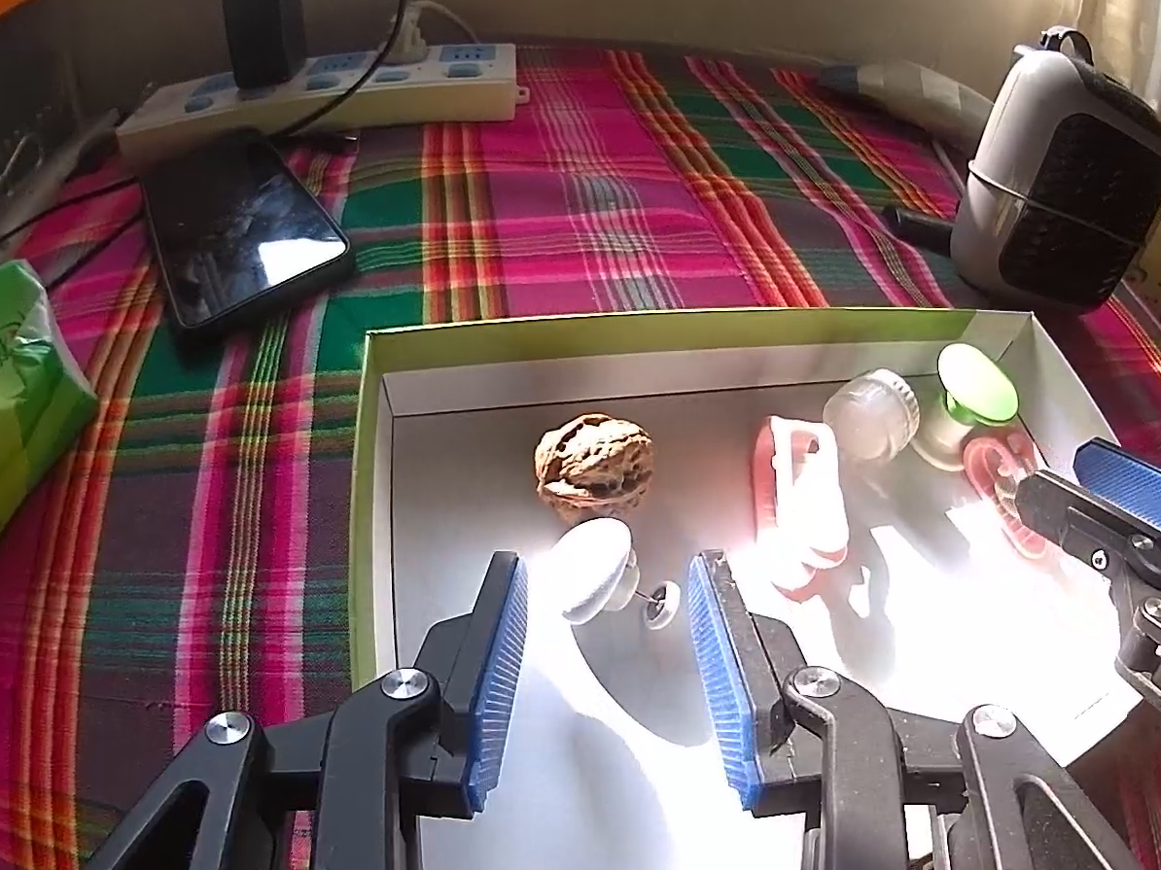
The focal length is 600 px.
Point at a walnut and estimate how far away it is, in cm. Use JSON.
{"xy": [594, 463], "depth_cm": 13.9}
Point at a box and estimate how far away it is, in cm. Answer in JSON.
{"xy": [610, 845], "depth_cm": 10.8}
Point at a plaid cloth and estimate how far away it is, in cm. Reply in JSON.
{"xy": [172, 577], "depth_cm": 13.1}
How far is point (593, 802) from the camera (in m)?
0.114
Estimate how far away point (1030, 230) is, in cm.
21.9
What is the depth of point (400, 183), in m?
0.249
